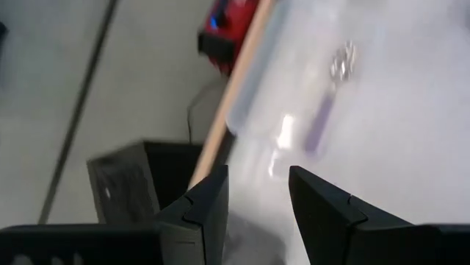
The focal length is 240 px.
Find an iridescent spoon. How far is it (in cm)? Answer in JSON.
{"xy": [341, 67], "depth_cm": 35.7}
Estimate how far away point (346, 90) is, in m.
0.35
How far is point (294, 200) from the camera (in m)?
0.10
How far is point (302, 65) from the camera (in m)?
0.37
